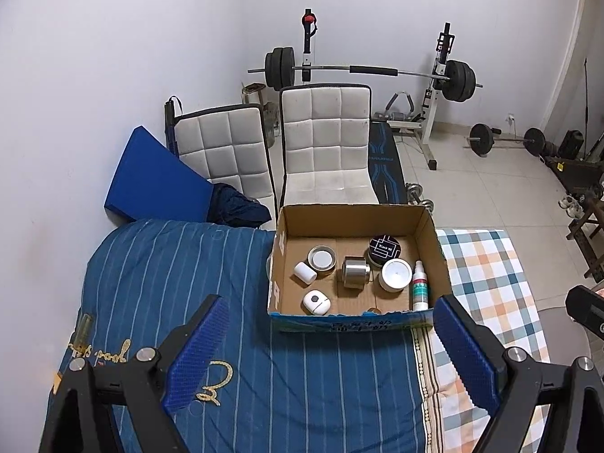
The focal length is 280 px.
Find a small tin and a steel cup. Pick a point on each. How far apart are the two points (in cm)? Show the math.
Small tin: pixel (322, 260), depth: about 59.0 cm
Steel cup: pixel (355, 272), depth: about 53.6 cm
Offset across the image: about 6.7 cm
Depth offset = 59.0 - 53.6 = 5.4 cm
Total distance = sqrt(offset across the image^2 + depth offset^2) = sqrt(6.7^2 + 5.4^2) = 8.6 cm
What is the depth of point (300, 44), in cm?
172.2
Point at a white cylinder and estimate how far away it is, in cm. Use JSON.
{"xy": [304, 272], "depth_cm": 56.5}
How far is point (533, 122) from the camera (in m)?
2.201
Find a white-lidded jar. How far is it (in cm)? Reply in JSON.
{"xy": [395, 274], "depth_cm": 54.8}
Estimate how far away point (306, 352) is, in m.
0.485
